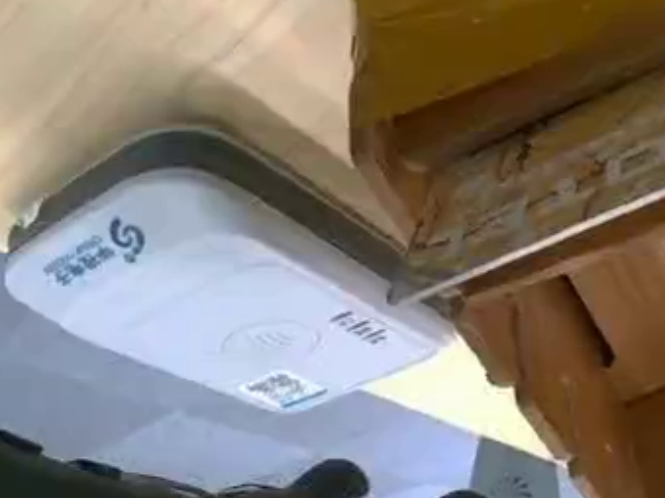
spatial distance point column 120, row 289 to the sensor seen at column 218, row 287:
2.7cm
point column 214, row 255 → point column 322, row 10 length:
7.2cm
the sensor seen at column 218, row 287 distance to camera:
25.1cm
